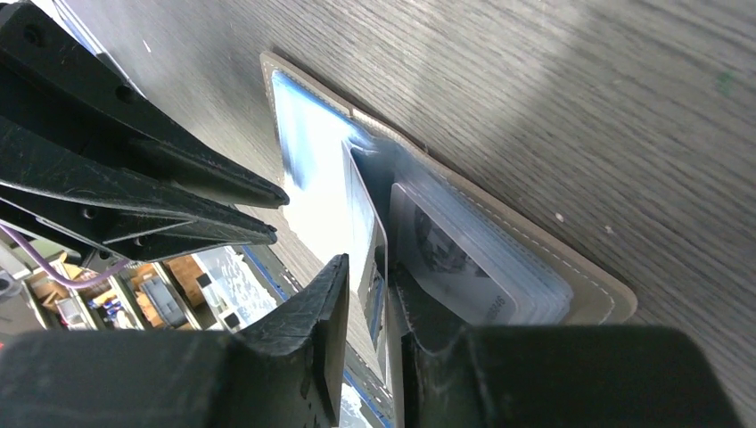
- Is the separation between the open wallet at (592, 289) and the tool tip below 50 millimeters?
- no
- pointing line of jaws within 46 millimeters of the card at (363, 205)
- yes
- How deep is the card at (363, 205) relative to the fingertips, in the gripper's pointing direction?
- 12 millimeters
